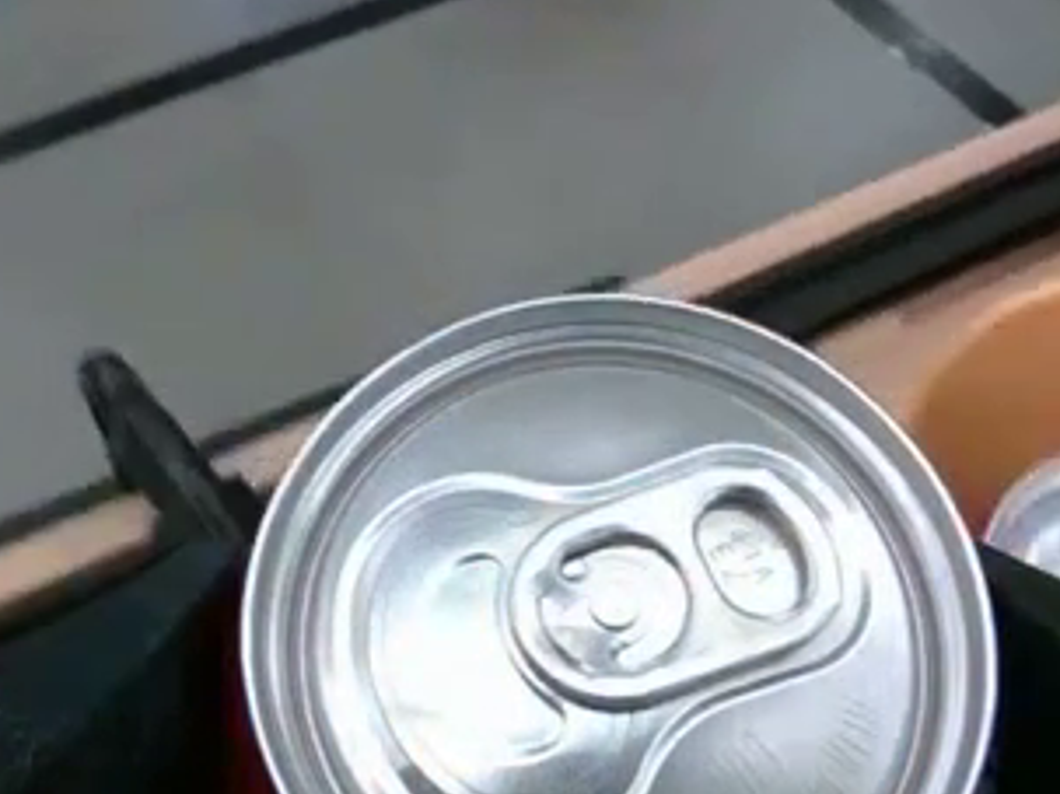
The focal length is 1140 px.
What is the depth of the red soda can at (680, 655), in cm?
8.1
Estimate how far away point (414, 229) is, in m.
1.664
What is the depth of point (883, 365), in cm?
33.6
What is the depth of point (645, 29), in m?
1.941
